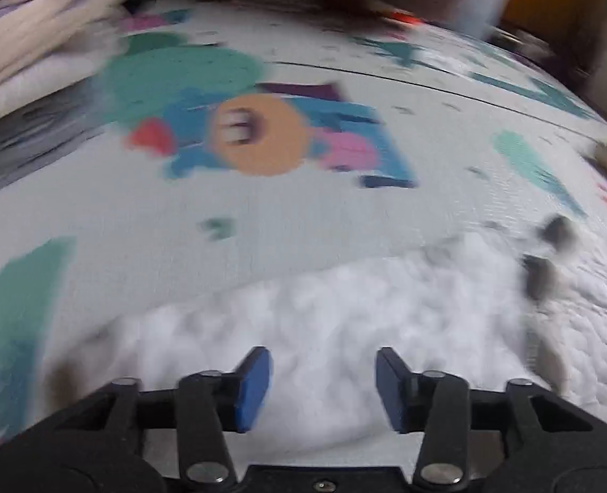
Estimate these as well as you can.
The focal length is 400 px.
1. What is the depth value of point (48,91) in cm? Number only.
23.5
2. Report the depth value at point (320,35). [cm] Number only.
71.1
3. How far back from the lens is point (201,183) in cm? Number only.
30.0
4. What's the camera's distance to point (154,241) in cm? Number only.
24.7
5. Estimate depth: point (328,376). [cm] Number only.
20.1
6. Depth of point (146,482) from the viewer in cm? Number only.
5.4
